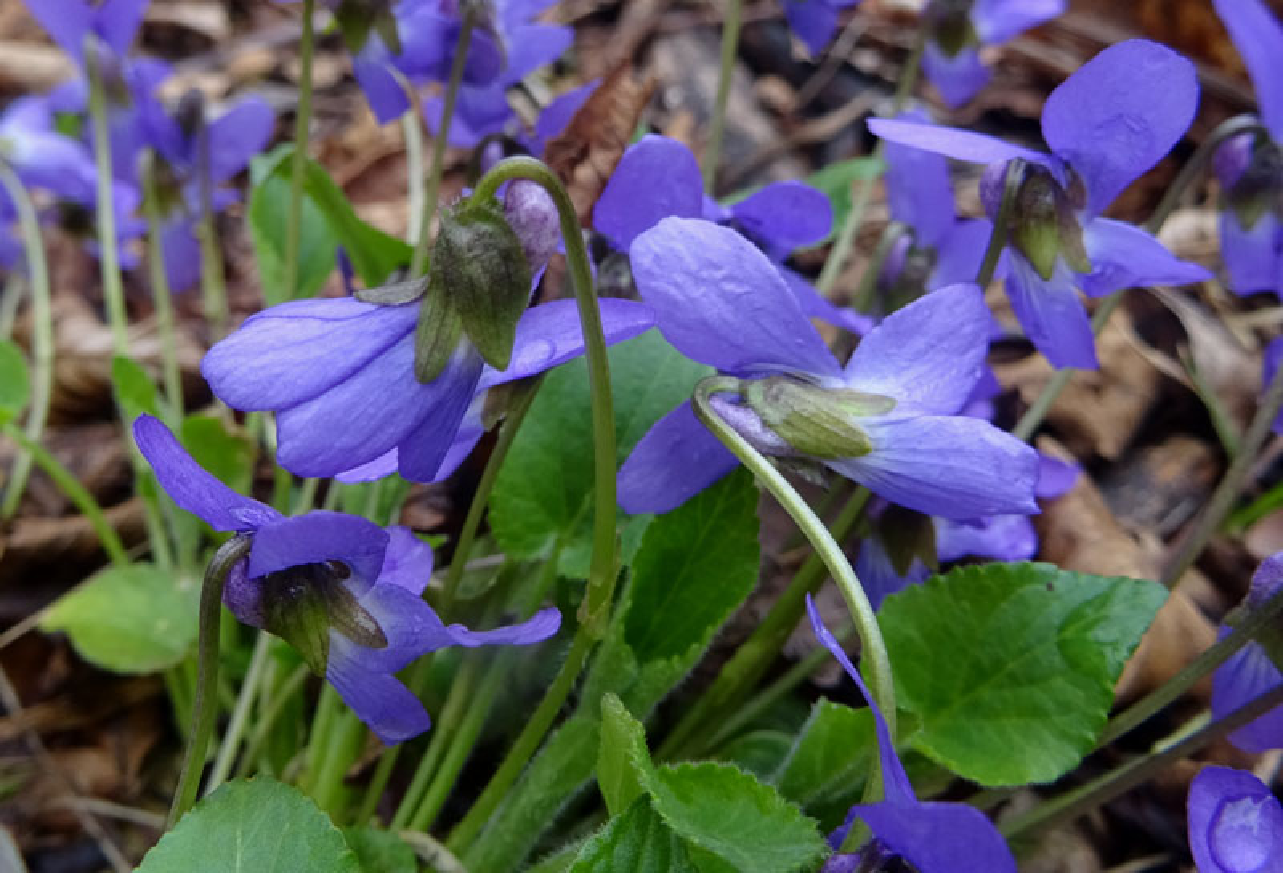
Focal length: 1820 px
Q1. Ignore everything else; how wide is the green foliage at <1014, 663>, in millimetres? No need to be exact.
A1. ~13 mm

